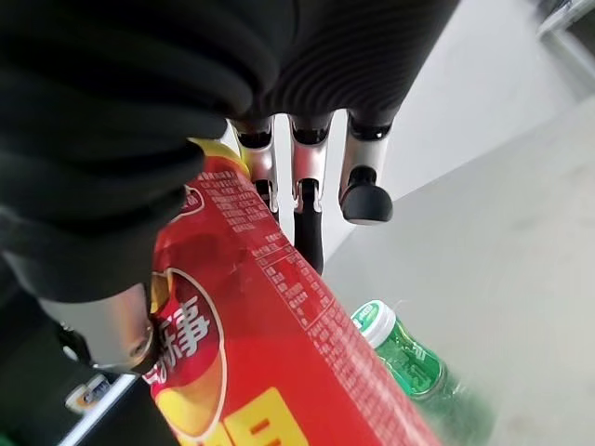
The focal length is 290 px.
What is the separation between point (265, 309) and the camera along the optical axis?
0.086m

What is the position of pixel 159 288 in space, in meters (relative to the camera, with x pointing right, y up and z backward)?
(-0.035, -0.015, -0.085)

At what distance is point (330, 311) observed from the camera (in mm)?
95

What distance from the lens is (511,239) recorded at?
1.222 ft

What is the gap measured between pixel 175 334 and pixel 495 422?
0.862 ft

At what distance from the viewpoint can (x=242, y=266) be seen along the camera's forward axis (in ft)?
0.292

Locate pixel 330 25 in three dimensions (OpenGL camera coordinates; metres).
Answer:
(0.009, 0.041, -0.058)

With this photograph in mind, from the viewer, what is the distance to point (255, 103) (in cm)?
8.0

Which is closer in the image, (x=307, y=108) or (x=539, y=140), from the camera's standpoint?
(x=307, y=108)

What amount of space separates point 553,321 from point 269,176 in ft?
0.901

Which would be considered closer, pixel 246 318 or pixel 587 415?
pixel 246 318

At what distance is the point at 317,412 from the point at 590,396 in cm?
22.5

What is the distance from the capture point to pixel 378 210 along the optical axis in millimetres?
104

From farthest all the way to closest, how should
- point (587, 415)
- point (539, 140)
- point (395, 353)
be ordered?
point (539, 140)
point (395, 353)
point (587, 415)

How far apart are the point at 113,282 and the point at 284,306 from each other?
46 millimetres

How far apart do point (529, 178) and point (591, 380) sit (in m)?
0.356

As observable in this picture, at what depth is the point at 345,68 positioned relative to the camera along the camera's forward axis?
7.0 cm

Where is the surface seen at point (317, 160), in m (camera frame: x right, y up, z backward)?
(0.015, 0.035, -0.133)

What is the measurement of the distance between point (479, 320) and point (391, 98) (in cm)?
31.7

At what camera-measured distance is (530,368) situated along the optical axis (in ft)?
0.763

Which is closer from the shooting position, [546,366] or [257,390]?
[257,390]

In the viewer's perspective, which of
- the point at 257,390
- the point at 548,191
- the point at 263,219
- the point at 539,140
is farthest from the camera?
the point at 539,140

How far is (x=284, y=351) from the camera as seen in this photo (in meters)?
0.081
